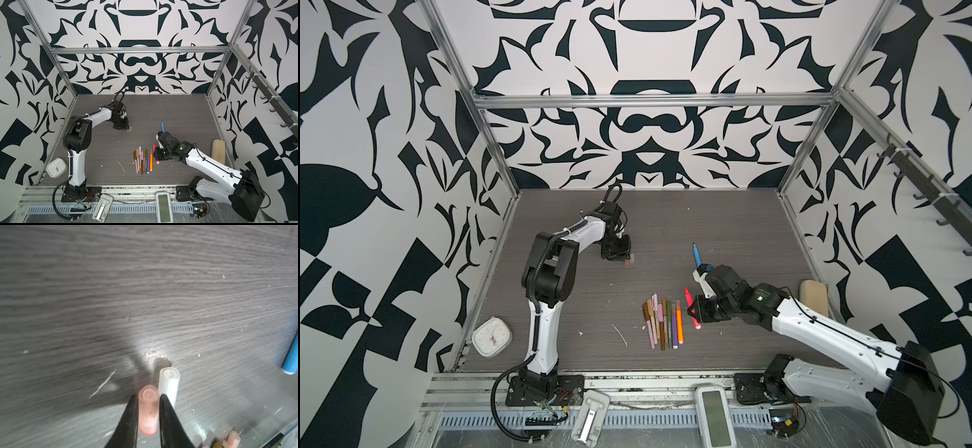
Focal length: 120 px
what correction lines the end effector up with the pinkish translucent cap @ 148,415? horizontal and vertical
In cm, please. Return JSON. Use signs: + is right and down.
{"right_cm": 0.1, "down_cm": 0.4}
